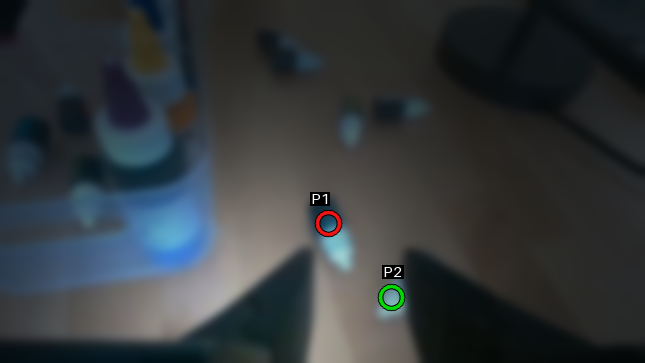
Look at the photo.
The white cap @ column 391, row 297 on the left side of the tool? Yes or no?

No

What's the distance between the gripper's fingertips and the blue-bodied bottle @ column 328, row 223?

Approximately 4.8 inches

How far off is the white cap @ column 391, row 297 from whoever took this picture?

Approximately 8.2 inches

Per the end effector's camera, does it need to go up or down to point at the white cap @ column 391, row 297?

Down

